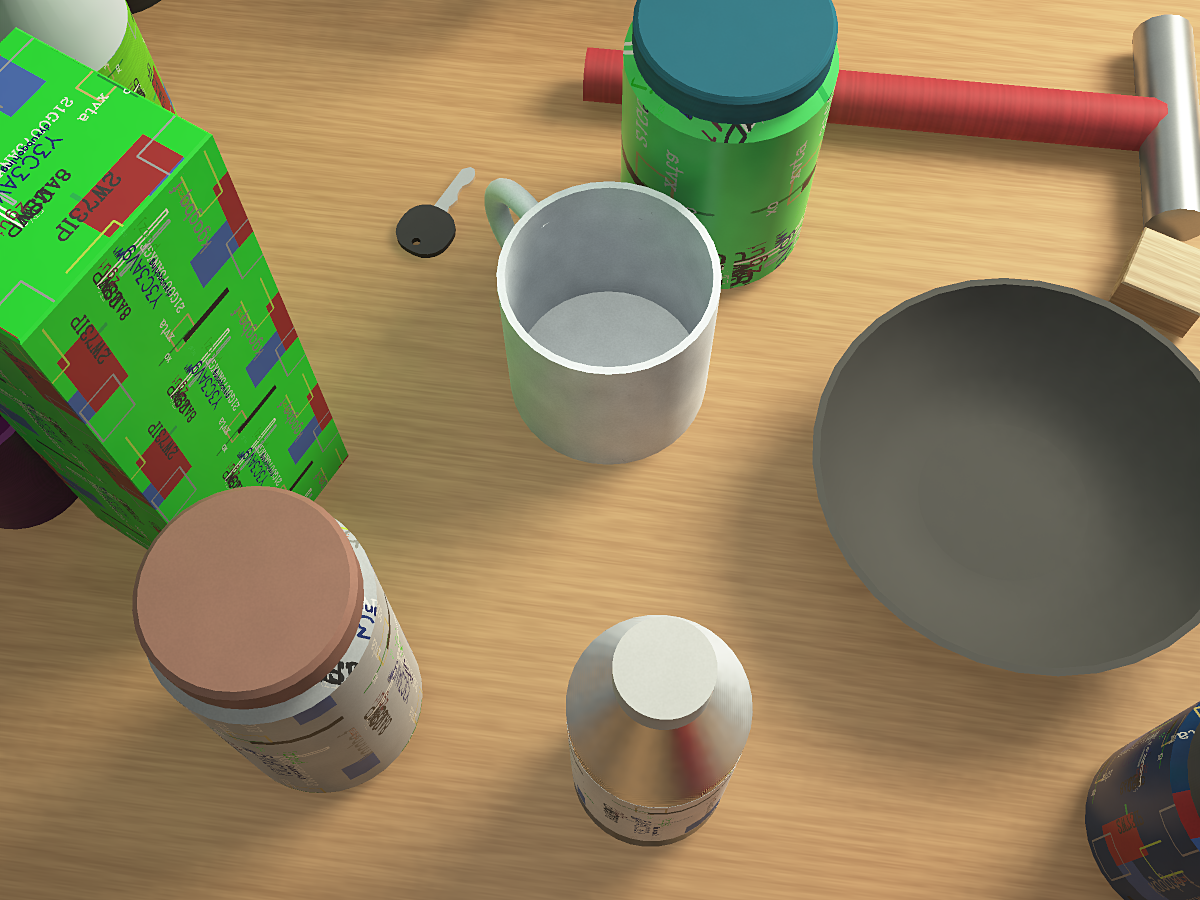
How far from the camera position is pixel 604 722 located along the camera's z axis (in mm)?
402

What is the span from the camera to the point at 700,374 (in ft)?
1.759

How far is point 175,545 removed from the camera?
0.403m

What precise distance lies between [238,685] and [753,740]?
0.215 metres

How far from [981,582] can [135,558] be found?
34.4cm

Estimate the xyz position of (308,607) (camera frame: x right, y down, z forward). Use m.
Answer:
(-0.086, 0.046, 0.394)

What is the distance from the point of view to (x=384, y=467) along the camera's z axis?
1.856ft

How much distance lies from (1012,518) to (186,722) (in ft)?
1.117

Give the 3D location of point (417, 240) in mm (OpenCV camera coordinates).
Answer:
(-83, -95, 611)

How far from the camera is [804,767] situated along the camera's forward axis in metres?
0.514

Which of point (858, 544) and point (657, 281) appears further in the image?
point (657, 281)

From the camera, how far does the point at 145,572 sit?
39.9 centimetres

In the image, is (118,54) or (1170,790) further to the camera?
(118,54)

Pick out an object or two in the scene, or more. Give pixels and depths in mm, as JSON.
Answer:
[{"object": "jar", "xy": [279, 637], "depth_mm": 391}, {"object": "bowl", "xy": [1018, 475], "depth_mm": 559}]

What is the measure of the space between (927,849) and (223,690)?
0.270m

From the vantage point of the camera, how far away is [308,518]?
15.98 inches

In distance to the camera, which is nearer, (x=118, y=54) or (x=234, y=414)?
(x=234, y=414)

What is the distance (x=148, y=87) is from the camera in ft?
1.744
